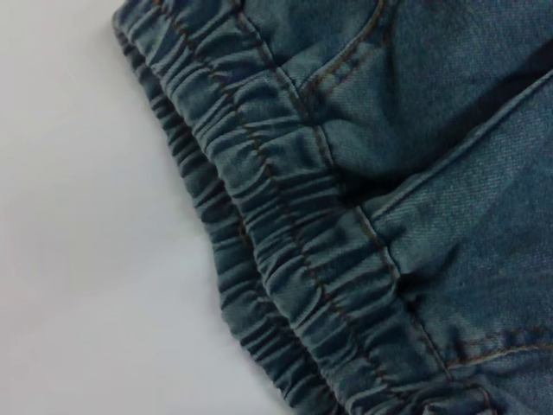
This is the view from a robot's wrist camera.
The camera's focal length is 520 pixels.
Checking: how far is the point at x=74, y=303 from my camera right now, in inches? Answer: 7.9 inches
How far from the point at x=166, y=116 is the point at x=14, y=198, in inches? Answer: 2.6 inches
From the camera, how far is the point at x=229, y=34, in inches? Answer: 7.6 inches
